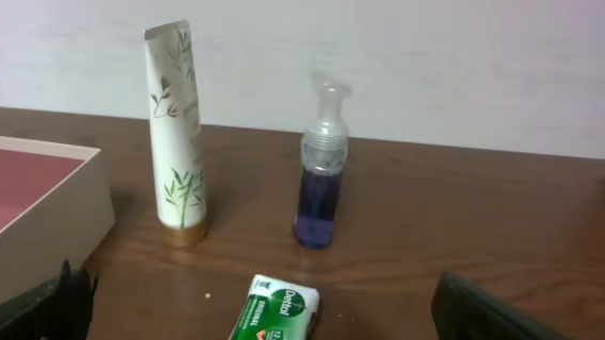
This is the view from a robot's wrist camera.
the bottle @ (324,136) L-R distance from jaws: right by 2 inches
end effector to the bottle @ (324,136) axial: 9 inches
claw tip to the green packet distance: 6 inches
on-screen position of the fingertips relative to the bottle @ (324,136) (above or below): below
